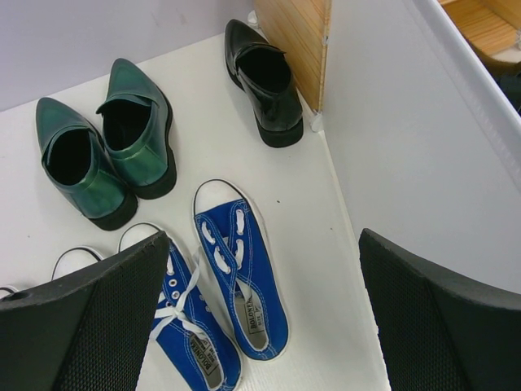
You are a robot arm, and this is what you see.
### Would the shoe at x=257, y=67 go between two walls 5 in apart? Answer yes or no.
yes

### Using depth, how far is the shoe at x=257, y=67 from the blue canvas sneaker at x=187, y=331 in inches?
15.7 in

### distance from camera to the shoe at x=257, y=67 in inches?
20.1 in

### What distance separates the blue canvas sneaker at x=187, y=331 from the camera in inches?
14.2 in

